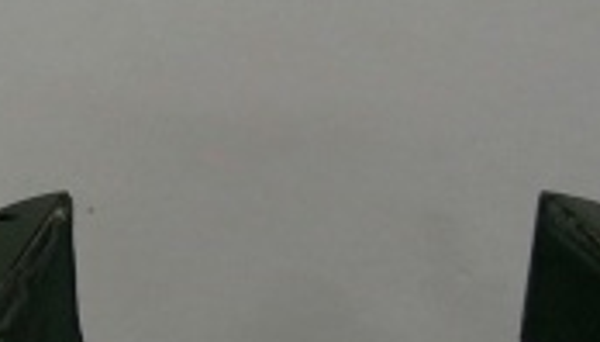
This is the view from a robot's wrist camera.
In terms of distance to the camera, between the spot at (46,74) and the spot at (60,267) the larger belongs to the spot at (46,74).
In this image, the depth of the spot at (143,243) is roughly 150 mm.
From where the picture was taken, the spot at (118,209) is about 155 mm away.
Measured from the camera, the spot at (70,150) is 164 mm away.
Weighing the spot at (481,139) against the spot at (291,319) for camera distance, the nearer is the spot at (291,319).
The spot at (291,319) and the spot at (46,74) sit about 87 mm from each other.
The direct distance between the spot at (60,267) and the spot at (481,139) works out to 114 mm.
